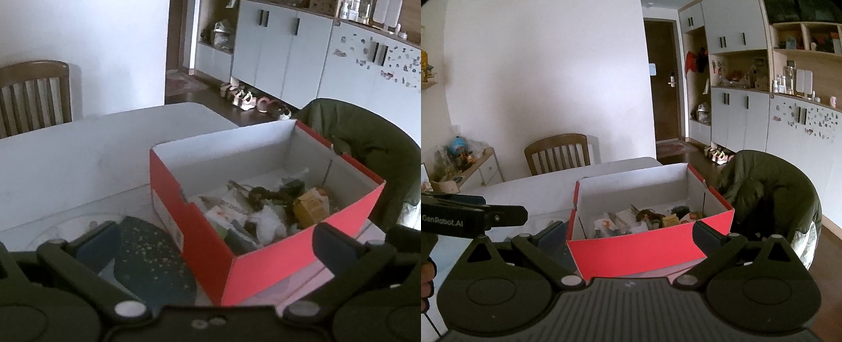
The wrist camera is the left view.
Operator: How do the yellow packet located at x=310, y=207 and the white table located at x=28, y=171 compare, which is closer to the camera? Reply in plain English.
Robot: Looks like the yellow packet.
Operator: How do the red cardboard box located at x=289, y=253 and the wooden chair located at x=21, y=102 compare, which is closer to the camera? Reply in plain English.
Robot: Looks like the red cardboard box.
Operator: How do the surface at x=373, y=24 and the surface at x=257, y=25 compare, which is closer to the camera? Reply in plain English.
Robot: Looks like the surface at x=373, y=24.
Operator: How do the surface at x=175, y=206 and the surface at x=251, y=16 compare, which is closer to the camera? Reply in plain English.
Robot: Looks like the surface at x=175, y=206.
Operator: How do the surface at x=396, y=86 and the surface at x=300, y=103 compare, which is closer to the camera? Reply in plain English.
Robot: Looks like the surface at x=396, y=86.
